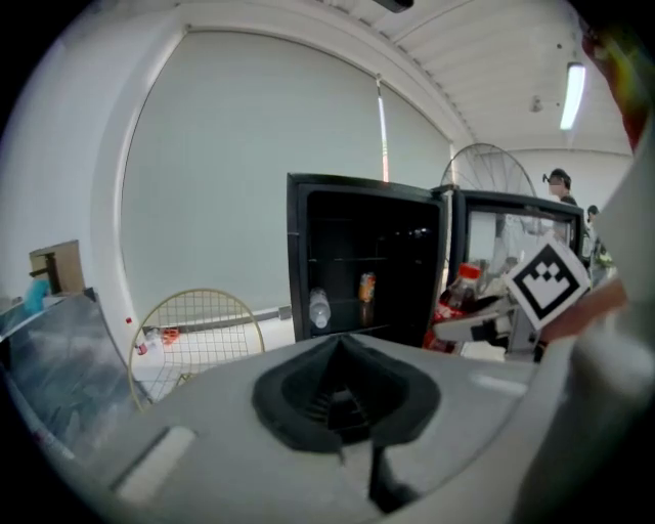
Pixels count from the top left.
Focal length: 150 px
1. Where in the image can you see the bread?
I don't see any bread in this image.
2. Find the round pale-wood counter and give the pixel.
I can't spot any round pale-wood counter.
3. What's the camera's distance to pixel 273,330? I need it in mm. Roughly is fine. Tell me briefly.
It's 806 mm away.
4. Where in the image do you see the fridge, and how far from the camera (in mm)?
358,247, 636 mm
